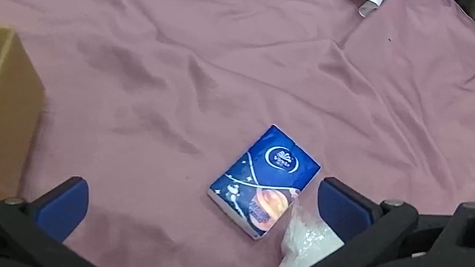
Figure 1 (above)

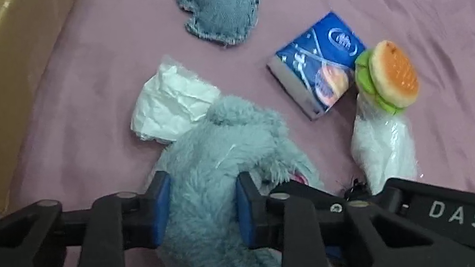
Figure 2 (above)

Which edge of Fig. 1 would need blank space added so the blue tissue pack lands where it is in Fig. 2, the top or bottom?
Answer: bottom
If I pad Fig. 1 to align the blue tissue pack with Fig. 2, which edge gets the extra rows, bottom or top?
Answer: bottom
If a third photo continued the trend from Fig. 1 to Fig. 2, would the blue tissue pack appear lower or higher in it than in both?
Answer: higher
